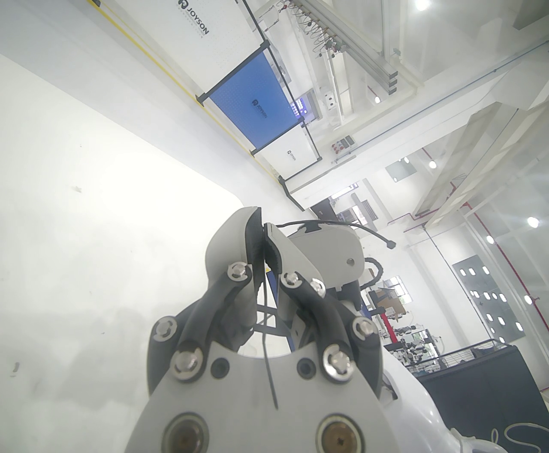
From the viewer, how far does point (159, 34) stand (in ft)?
6.983

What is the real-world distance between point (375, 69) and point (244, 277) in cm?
525.9

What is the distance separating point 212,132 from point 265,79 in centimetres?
106.7

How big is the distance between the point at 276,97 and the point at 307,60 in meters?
2.113

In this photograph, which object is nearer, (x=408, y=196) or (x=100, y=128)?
(x=100, y=128)

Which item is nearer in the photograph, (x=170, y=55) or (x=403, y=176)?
(x=170, y=55)

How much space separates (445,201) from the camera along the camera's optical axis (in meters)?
5.267

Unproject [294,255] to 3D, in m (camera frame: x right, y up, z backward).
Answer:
(0.014, -0.015, -0.107)

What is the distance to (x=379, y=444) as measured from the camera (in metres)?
0.044

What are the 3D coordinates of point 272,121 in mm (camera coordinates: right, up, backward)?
(98, 1767, -3429)

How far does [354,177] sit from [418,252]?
326.8 centimetres

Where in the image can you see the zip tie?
(269, 368)

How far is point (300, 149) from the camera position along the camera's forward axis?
165.73 inches

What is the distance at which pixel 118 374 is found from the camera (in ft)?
0.680

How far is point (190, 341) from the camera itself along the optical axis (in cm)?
6.4

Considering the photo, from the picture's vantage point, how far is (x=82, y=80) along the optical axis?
1218 millimetres

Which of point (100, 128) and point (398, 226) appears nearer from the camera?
point (100, 128)

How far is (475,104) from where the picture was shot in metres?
3.409
